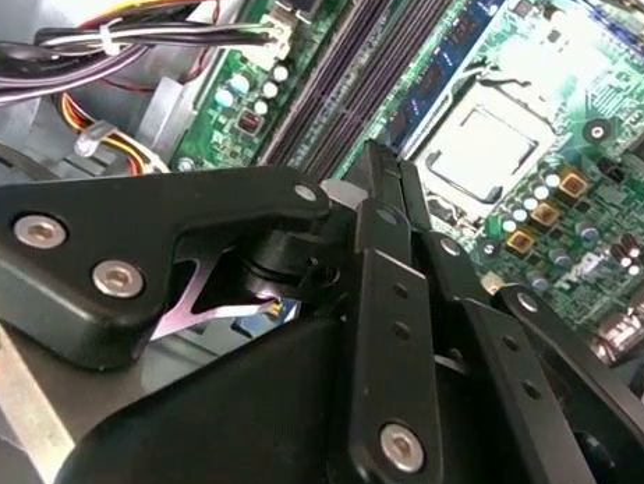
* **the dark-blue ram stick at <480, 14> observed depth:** 174 mm
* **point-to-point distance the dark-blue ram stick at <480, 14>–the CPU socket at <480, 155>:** 81 mm
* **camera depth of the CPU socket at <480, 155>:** 245 mm
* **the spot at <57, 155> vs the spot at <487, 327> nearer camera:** The spot at <487, 327>
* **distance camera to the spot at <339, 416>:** 70 mm
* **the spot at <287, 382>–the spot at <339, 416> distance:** 10 mm
